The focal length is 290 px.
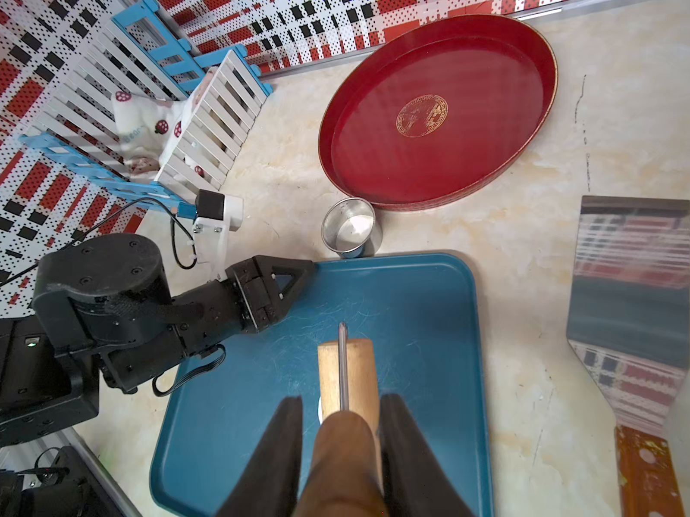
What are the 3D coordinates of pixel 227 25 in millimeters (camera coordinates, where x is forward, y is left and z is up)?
(622, 260, 480)

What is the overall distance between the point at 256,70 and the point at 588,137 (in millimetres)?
557

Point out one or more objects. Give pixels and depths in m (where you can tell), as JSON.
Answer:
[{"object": "wooden rolling pin", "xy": [358, 371]}, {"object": "metal spatula", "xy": [633, 278], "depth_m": 0.249}, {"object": "round red tray", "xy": [436, 112], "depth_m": 0.398}]

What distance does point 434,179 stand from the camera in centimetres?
35.9

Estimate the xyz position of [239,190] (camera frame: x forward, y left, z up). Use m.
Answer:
(0.524, 0.194, 0.118)

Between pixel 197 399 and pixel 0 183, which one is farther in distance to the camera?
pixel 0 183

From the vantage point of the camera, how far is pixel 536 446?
23.3cm

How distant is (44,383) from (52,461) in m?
0.421

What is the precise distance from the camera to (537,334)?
261mm

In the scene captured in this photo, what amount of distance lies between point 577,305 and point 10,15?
35.31 inches

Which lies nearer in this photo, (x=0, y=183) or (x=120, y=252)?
(x=120, y=252)

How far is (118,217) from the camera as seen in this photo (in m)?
0.645

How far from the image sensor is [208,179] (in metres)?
0.532

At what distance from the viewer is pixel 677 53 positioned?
0.994 ft

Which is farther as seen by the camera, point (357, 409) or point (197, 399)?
point (197, 399)

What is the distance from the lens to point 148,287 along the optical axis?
0.641 ft

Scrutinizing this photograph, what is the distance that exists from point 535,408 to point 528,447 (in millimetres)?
29

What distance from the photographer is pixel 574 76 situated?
34.0 cm
